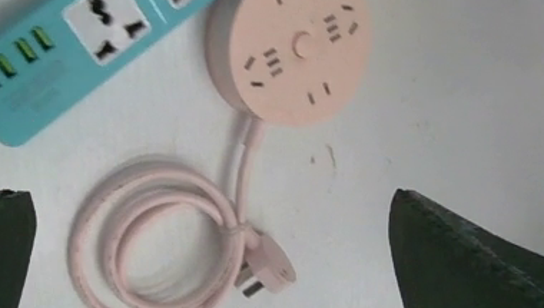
Input: Who is nearer to the camera, the spot at pixel [212, 96] or the spot at pixel [405, 16]?
Output: spot at pixel [212, 96]
Input: what is distance of the spot at pixel [461, 143] to the camera
(in inches)
Output: 19.8
Input: Work out how far the spot at pixel [408, 148] is from the camera's viewpoint. (in inches)
Output: 18.7
Input: Less than 50 in from the camera: is that where the spot at pixel [465, 100] is?
Output: Yes
Input: Please report the distance between the lens and the spot at pixel [175, 30]. (in inches)
Output: 13.8
Input: is the camera less than 40 in away from the spot at pixel [224, 202]
Output: Yes
